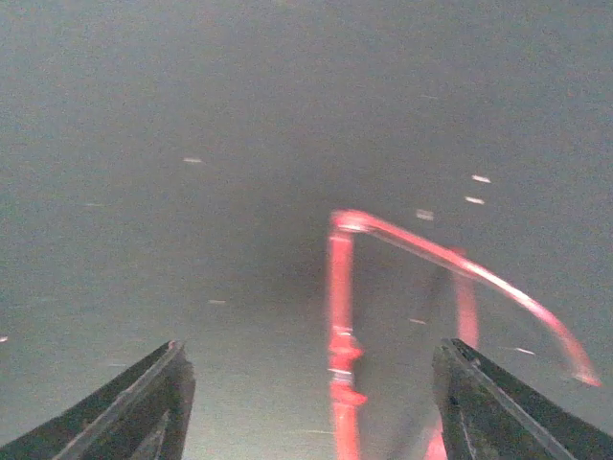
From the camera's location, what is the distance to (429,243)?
8.05 inches

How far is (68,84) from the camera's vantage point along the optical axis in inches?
9.19

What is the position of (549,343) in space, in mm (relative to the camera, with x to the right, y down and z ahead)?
(127, 58, 190)

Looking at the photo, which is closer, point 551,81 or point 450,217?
point 450,217

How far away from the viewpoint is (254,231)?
208 millimetres

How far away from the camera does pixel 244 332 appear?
0.194 metres

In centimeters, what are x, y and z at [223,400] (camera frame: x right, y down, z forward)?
(-3.9, 8.4, 18.6)

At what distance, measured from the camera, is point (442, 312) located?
19.5 cm

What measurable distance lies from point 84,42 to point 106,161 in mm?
88

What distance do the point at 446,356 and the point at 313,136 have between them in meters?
0.162

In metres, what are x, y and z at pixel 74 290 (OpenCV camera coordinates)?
(-0.123, 0.032, 0.201)

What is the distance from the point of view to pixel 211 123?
22.5 centimetres

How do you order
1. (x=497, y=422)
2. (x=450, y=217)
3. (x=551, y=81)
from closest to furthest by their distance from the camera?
(x=497, y=422) < (x=450, y=217) < (x=551, y=81)

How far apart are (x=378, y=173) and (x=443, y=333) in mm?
94

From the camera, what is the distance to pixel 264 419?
18.4 centimetres

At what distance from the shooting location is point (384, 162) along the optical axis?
217mm

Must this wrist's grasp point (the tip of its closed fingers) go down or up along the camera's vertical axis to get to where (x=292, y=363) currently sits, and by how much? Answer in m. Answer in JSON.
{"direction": "down", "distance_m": 0.034}

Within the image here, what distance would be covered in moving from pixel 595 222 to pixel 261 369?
0.652 ft

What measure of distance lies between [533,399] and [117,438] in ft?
0.226

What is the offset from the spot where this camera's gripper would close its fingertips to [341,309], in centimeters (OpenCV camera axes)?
(1.8, 0.7, 10.1)

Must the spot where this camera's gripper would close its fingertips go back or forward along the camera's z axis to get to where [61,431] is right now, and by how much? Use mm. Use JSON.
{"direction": "back", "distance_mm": 41}

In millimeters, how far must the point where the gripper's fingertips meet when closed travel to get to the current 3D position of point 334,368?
101

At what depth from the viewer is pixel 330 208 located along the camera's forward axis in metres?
0.211

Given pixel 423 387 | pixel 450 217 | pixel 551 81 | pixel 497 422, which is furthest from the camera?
pixel 551 81

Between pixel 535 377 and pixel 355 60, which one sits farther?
pixel 355 60

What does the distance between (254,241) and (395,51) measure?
0.150 meters

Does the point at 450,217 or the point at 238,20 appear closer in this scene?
the point at 450,217
